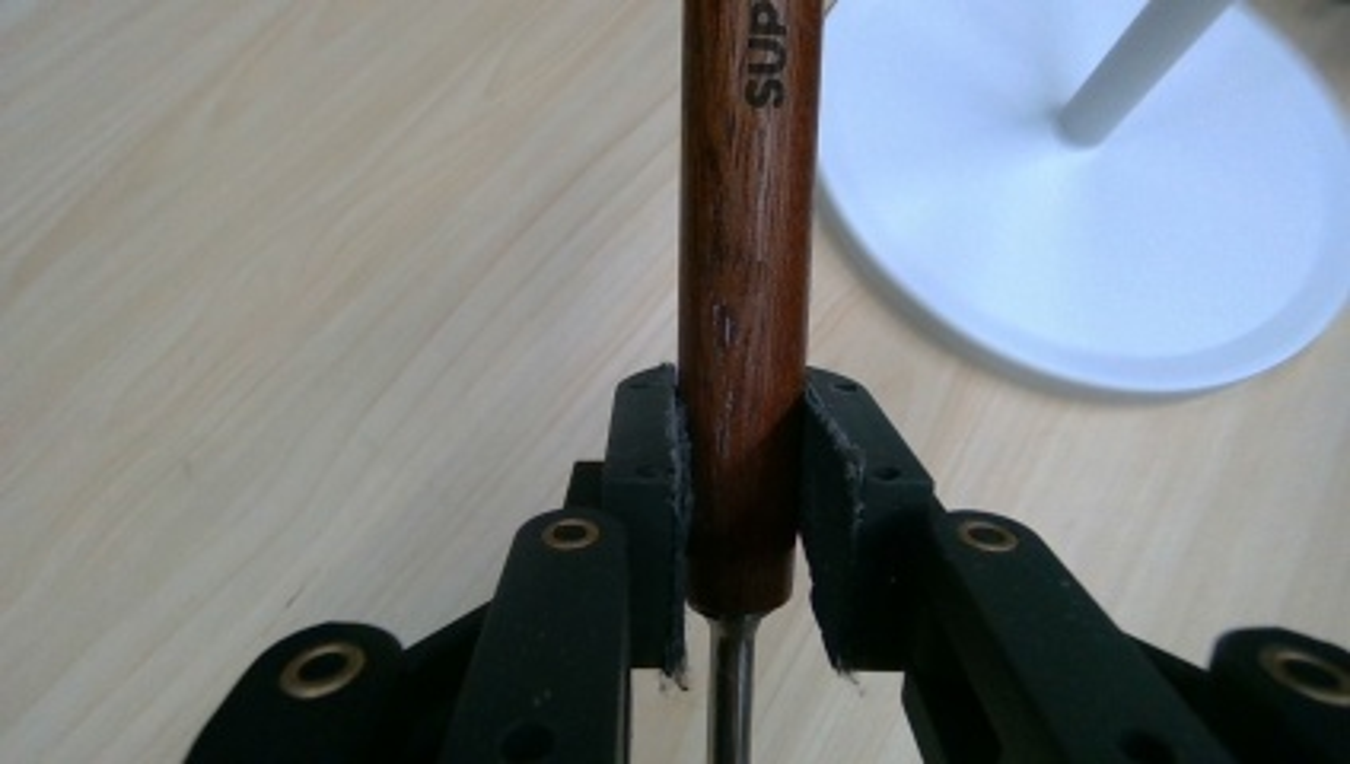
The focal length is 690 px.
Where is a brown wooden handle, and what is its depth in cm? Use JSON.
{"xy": [753, 39], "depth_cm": 8.3}
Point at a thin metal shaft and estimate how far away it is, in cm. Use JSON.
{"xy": [733, 628], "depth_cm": 9.7}
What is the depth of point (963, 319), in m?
0.224
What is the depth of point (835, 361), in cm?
22.6
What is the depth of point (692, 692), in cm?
18.8
